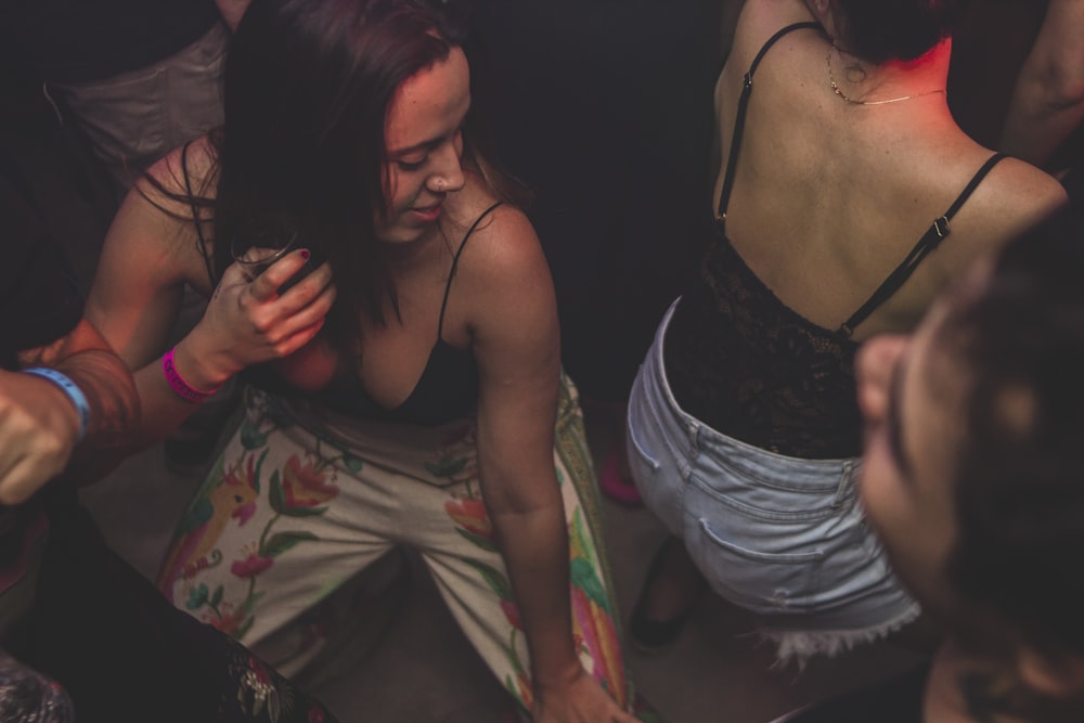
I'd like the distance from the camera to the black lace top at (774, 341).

Its depth is about 1.41 m.

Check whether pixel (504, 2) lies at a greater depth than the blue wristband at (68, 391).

yes

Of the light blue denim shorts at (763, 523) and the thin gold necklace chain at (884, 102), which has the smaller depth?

That would be the thin gold necklace chain.

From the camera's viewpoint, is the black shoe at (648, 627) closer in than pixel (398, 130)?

no

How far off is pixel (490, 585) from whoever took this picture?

It's 1.50 m away.

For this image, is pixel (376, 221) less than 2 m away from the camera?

yes

